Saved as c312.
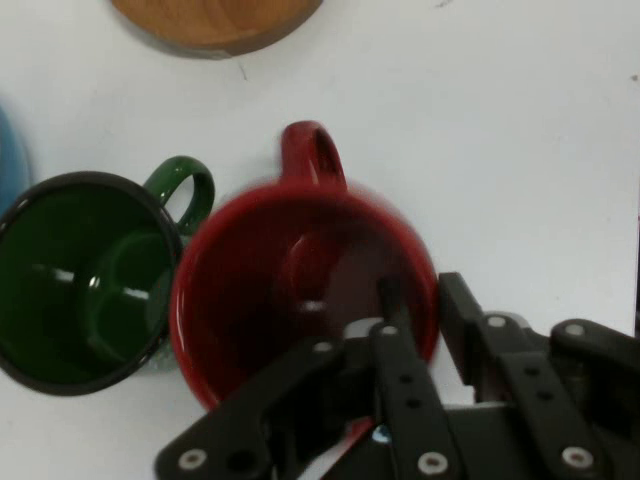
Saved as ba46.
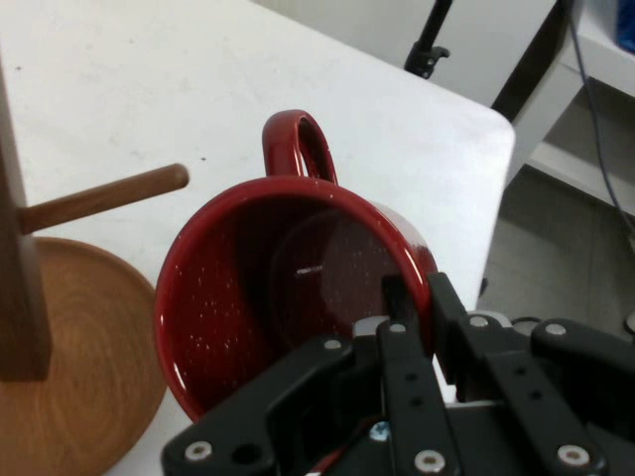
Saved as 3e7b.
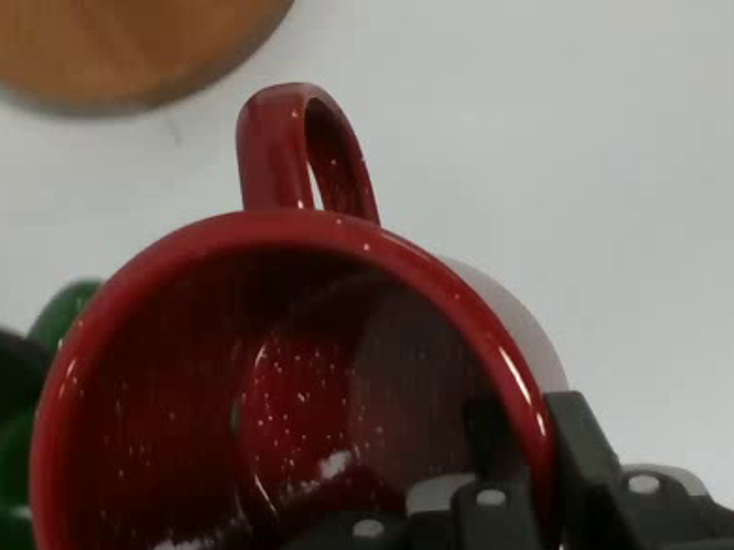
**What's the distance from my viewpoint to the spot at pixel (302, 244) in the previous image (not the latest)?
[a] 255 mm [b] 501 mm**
[a]

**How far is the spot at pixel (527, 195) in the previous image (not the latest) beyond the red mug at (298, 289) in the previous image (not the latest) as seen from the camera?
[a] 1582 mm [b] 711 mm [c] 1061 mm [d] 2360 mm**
[c]

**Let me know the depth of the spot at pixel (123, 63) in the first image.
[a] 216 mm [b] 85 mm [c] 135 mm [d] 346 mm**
[d]

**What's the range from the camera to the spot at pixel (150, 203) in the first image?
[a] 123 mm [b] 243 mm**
[b]

